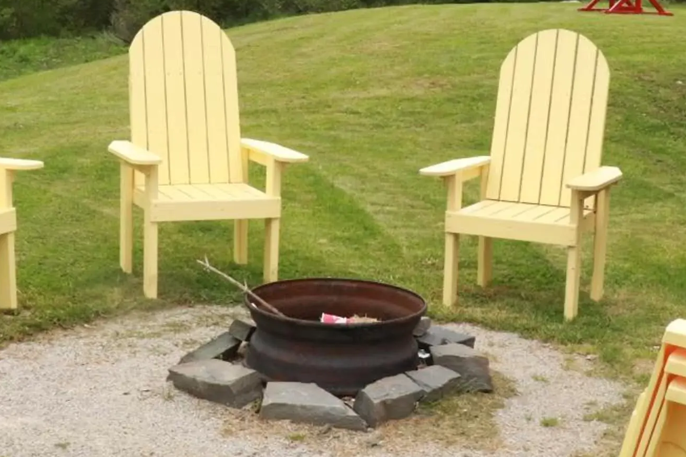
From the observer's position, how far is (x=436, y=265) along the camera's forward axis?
18.5ft

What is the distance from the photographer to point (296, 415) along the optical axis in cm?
347

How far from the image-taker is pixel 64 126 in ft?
28.5

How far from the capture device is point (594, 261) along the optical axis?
5048mm

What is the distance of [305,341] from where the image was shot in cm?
363

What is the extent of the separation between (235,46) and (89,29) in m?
15.4

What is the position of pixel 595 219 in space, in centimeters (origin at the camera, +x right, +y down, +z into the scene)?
(116, -4, 503)

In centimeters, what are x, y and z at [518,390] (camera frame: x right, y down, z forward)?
(62, 57, 389)

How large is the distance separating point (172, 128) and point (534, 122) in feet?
5.72

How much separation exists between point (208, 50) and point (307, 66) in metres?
6.90

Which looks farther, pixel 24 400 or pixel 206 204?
pixel 206 204

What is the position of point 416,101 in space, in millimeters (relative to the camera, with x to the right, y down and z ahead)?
(681, -1187, 10120)

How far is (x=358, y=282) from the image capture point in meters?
4.06

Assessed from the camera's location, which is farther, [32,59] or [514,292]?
[32,59]

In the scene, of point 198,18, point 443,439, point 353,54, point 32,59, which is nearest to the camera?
point 443,439

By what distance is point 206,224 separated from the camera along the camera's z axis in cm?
616

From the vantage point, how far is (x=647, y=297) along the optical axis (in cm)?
519

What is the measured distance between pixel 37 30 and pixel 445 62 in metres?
21.0

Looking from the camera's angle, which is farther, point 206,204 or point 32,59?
point 32,59

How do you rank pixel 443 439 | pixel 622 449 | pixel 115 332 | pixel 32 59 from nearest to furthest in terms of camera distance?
pixel 622 449 < pixel 443 439 < pixel 115 332 < pixel 32 59

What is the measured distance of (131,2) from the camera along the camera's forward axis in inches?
1097

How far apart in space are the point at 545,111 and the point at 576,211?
0.75 metres

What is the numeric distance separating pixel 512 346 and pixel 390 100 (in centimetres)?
598
